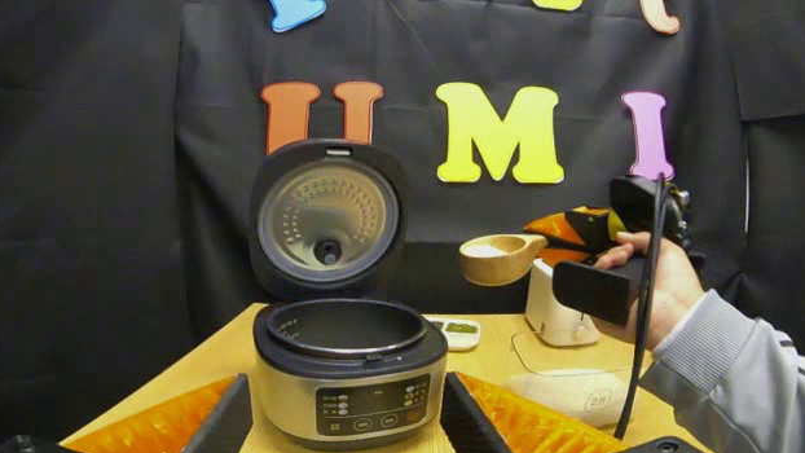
The real-world width of the lid at (329, 224) is close to 21 cm.
The lid at (329, 224) and the rice cooker at (374, 334) are 19 cm apart.
